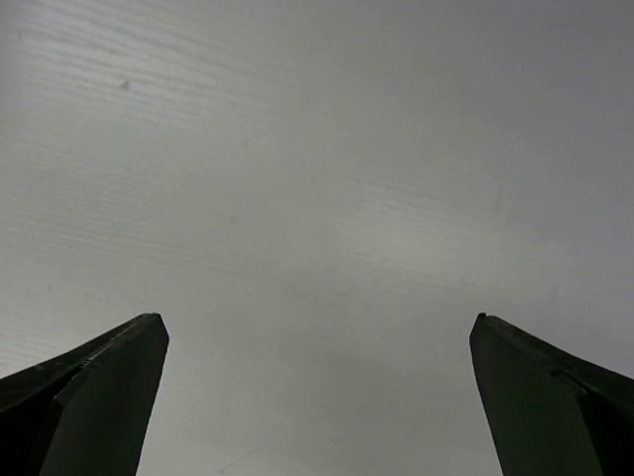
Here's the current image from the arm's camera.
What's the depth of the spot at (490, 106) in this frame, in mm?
around 274 mm
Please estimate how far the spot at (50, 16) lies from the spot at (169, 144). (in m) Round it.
around 0.08 m
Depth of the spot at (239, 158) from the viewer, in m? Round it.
around 0.26 m
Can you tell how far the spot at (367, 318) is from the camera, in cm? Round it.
around 28 cm
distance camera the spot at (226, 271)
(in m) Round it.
around 0.27 m
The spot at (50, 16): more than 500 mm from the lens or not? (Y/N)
N
